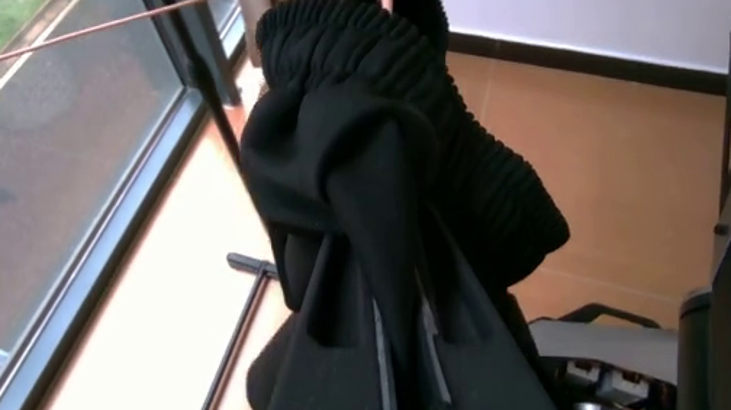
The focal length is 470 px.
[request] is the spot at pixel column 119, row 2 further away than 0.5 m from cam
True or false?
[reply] true
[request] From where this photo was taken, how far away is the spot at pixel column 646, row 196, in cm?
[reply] approximately 146.9 cm
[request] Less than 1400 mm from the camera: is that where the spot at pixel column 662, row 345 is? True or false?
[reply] true
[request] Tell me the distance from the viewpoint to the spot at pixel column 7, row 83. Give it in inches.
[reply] approximately 41.0 in
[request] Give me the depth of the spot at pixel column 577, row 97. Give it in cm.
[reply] approximately 168.7 cm
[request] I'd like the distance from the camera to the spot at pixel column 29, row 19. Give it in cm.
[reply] approximately 105.3 cm
